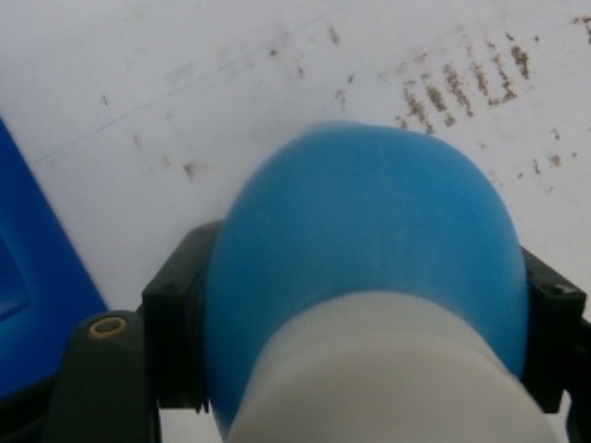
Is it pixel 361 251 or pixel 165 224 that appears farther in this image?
pixel 165 224

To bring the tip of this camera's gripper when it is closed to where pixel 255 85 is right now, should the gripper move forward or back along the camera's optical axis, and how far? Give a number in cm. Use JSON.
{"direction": "forward", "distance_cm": 9.7}

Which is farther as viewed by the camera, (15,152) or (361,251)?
(15,152)

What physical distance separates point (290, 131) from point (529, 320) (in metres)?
0.159

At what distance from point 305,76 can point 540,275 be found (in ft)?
0.519

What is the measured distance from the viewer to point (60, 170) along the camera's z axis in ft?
0.745

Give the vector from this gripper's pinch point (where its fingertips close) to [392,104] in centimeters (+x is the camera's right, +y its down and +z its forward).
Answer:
(3.9, -6.9, 9.5)

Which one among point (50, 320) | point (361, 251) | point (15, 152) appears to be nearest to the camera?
point (361, 251)

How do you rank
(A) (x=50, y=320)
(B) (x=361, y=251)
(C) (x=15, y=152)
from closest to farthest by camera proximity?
(B) (x=361, y=251), (A) (x=50, y=320), (C) (x=15, y=152)

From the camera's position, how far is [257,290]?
7.3 cm

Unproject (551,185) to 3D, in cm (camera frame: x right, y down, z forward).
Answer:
(13.7, -1.9, 21.2)

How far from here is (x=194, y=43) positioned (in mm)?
208

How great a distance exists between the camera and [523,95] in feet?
0.666

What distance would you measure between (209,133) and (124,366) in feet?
0.568

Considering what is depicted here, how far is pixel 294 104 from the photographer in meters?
0.211

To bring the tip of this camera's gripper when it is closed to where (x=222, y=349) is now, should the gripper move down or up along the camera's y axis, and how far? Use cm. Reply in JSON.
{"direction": "down", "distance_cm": 1.7}

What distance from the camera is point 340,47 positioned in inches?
8.02

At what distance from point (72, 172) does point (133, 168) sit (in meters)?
0.036

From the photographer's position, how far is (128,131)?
0.220 meters

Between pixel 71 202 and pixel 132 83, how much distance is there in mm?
76

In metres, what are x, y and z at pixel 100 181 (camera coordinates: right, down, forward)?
(-0.110, -0.022, 0.227)

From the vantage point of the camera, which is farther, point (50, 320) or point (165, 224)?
point (165, 224)

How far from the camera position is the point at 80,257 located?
0.237m

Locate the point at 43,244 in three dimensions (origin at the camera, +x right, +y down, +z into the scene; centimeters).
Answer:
(-13.4, 1.2, 21.3)

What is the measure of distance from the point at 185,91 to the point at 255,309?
0.172 m

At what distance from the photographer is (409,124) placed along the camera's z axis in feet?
0.688

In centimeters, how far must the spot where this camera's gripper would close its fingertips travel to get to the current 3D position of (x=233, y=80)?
13.4
